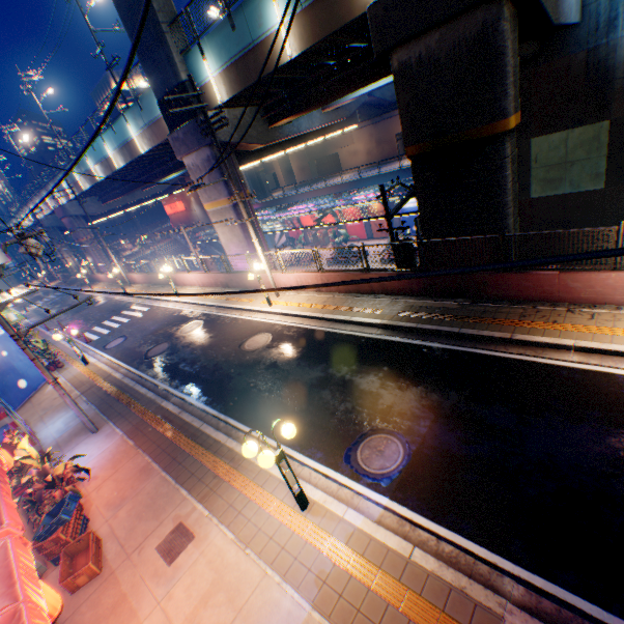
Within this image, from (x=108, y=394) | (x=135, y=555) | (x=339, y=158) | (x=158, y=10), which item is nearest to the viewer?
(x=135, y=555)

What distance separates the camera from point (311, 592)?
213 inches

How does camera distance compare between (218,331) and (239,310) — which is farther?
(239,310)

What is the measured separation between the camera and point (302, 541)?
6164 millimetres

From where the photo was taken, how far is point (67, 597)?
21.5 feet

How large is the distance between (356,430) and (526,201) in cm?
1755

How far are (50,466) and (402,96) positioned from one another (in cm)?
1497

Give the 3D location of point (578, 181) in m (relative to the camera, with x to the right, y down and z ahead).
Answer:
(13.32, -6.48, 17.02)

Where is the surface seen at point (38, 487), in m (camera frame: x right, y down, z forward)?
(-6.72, 4.32, 7.92)

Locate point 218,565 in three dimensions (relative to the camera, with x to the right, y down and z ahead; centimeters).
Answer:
(-181, 488, 624)

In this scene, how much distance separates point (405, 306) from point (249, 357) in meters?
6.44

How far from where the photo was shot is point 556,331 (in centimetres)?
901

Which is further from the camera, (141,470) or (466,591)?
(141,470)

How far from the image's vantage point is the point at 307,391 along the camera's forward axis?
10.3 m

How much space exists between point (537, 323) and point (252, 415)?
8689mm

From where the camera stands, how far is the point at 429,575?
5.14 meters

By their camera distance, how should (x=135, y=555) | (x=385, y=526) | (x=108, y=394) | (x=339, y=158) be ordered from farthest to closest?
1. (x=339, y=158)
2. (x=108, y=394)
3. (x=135, y=555)
4. (x=385, y=526)

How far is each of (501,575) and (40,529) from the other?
9.44 m

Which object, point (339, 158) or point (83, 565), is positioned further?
point (339, 158)

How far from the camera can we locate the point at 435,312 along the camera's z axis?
38.0 feet

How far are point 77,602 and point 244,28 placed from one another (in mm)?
19214

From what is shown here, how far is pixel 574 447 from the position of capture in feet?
21.1

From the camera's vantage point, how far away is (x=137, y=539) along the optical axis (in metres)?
7.26
